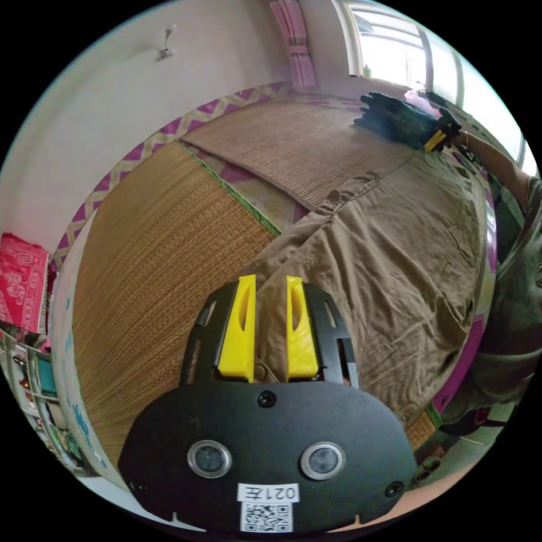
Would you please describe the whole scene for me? A black gripper with yellow jaws reaches over a brown garment spread on woven straw mats, with purple-patterned fabric showing around them. A second gripper with yellow parts is at the upper right, beside a person's arm. There is a pink curtain and a bright window at the back, and a red patterned cloth at the left.
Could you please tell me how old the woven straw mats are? I'm afraid the photo can't show how old the mats are.
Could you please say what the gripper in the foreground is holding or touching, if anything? It seems to be at the brown garment's edge.
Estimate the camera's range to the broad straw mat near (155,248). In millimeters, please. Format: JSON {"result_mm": 379}
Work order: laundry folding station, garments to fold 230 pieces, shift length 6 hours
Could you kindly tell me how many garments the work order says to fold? 230 pieces
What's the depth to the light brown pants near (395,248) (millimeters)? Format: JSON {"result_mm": 243}
